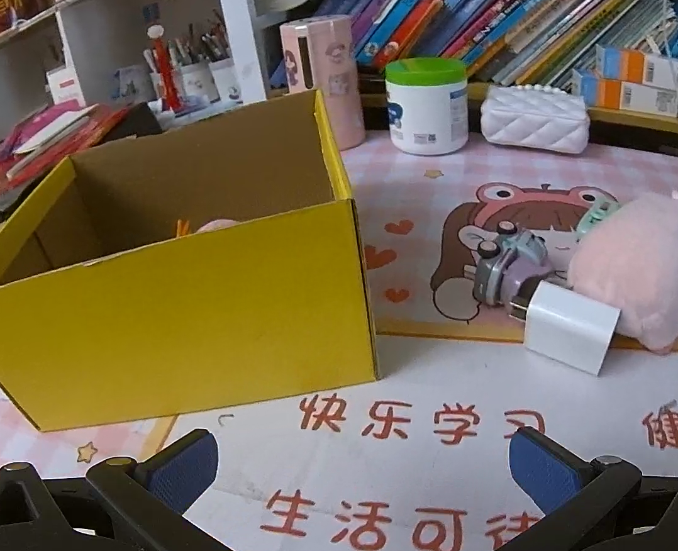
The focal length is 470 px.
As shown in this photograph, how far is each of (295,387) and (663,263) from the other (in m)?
0.22

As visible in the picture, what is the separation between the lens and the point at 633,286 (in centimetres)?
22.2

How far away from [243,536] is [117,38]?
38.33 inches

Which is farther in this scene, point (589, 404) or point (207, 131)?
point (207, 131)

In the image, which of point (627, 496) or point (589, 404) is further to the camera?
point (589, 404)

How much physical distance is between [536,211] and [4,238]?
427mm

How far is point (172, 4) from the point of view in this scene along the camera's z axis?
84.6 centimetres

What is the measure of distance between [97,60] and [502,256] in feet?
2.88

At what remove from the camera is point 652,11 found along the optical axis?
45.0 centimetres

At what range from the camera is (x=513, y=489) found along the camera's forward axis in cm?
19.8

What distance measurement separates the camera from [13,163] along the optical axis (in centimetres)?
63.2

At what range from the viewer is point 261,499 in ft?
0.70

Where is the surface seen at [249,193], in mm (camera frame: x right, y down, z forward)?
(-79, -73, 407)

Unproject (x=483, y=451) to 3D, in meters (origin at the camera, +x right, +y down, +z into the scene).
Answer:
(0.073, 0.089, 0.219)

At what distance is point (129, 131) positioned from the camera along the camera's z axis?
0.68m

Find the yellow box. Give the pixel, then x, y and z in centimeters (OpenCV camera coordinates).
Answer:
[188,319], at (-7.4, 2.0, 22.2)

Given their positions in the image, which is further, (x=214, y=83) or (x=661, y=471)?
(x=214, y=83)

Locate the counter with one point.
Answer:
(489, 180)

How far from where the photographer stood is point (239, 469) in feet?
0.76
